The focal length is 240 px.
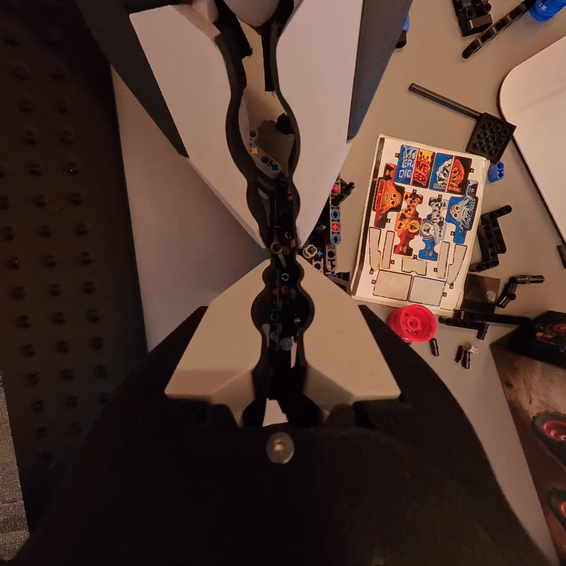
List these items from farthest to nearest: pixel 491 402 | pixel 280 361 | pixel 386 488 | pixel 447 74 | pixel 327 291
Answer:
pixel 491 402, pixel 447 74, pixel 280 361, pixel 327 291, pixel 386 488

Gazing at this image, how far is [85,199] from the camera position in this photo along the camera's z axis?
0.172 m

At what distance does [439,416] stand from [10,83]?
0.982 feet

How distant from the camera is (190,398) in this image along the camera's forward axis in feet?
0.205

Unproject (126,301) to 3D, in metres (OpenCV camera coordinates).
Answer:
(-0.123, 0.015, 0.186)

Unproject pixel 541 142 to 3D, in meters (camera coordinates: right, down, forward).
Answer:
(0.230, -0.125, 0.211)

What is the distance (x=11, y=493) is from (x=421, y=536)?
1531 mm

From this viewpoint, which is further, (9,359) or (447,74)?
(447,74)

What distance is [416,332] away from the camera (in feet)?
0.664

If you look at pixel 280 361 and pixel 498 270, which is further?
pixel 498 270

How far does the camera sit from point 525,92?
20.7 centimetres

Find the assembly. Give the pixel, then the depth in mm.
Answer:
(283, 211), 145 mm

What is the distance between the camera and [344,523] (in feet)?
0.131

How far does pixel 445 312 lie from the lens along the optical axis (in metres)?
0.219

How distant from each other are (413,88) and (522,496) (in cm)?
39.8

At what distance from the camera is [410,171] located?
20.8 centimetres

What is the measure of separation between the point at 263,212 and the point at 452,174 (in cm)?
18.9

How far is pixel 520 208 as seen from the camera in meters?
0.218
